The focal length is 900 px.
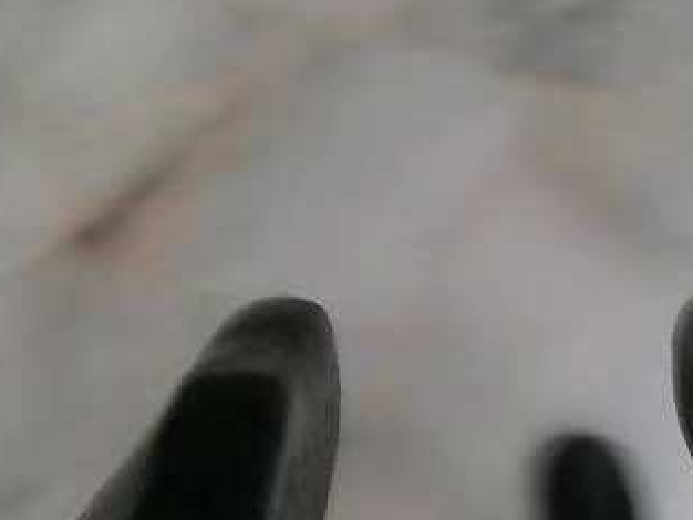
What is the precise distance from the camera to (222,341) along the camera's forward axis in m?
0.084

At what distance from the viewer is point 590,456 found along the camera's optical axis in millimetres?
606

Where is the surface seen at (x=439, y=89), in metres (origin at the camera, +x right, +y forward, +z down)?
(0.077, 0.733, -0.142)

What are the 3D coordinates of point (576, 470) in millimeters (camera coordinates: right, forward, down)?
(160, 605, 146)

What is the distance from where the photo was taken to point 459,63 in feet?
2.411

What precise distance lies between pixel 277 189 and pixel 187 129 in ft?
0.322

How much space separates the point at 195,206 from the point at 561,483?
0.370 meters

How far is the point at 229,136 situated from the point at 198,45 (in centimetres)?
8.9

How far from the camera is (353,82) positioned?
0.747m

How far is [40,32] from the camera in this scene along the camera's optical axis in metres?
0.810

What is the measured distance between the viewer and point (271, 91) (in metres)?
0.757

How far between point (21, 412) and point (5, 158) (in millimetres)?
224

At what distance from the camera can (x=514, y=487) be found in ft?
2.025

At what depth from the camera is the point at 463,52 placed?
73.6cm

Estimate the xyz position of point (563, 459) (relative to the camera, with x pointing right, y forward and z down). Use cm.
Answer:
(15.2, 61.2, 14.0)

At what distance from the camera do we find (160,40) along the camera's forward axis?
2.574 feet
